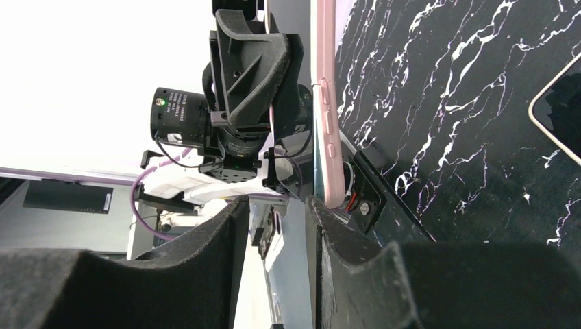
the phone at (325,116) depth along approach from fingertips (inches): 1.0
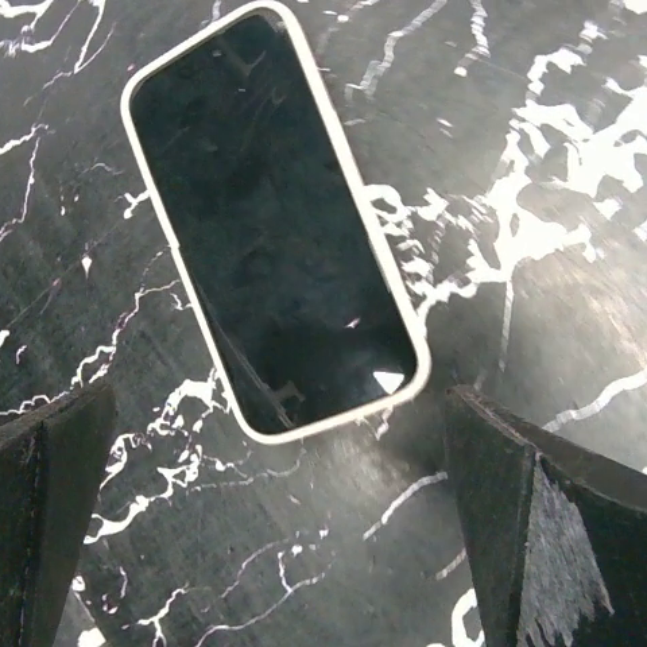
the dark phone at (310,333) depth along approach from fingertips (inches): 2.0
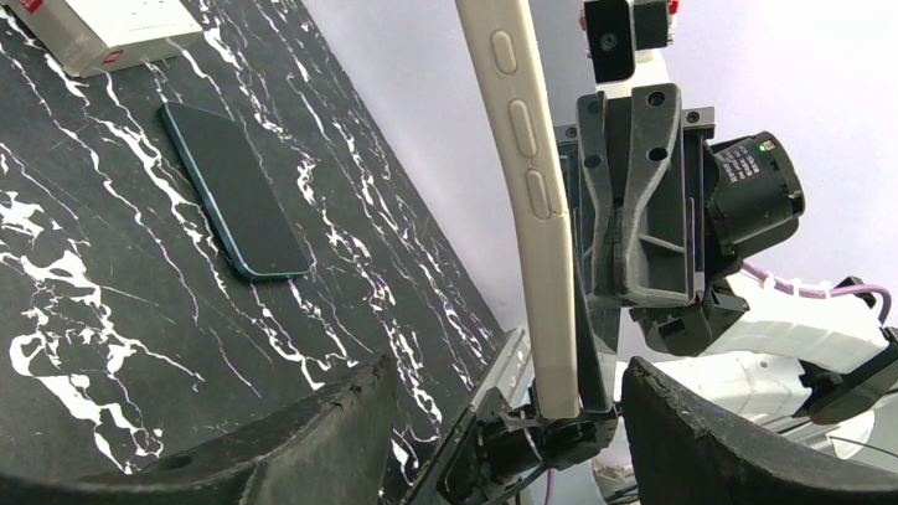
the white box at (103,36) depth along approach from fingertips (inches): 9.8
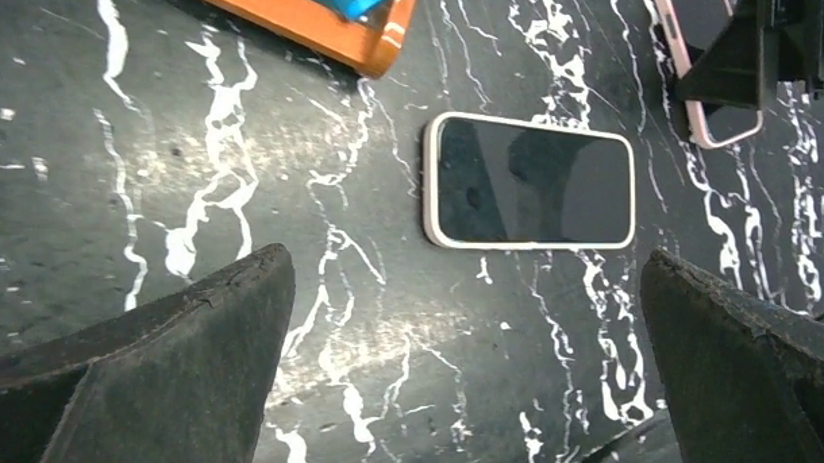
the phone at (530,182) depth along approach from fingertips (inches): 5.6
